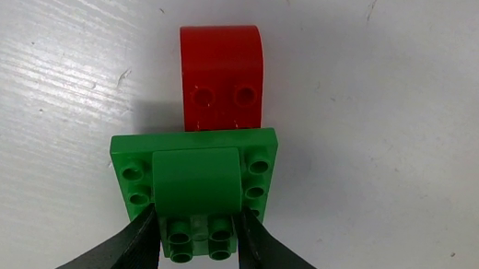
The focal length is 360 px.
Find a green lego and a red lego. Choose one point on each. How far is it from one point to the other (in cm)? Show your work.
Green lego: at (198, 175), depth ≈ 13.0 cm
Red lego: at (220, 55), depth ≈ 13.7 cm
Offset across the image ≈ 4.6 cm
Depth offset = 13.7 - 13.0 = 0.7 cm
Straight-line distance = √(offset across the image² + depth offset²) = √(4.6² + 0.7²) = 4.7 cm
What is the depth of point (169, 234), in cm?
14.0
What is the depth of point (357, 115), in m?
0.169
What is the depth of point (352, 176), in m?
0.184
